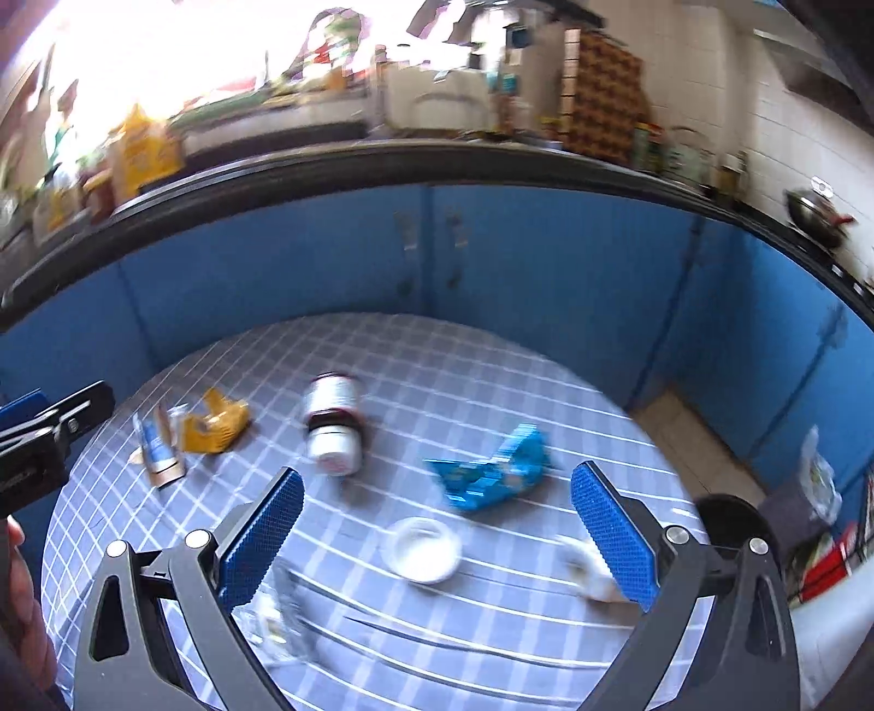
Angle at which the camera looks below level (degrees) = 39
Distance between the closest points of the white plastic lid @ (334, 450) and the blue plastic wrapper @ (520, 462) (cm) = 4
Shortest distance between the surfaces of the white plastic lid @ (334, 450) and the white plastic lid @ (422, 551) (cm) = 4
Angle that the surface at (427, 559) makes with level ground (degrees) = 18
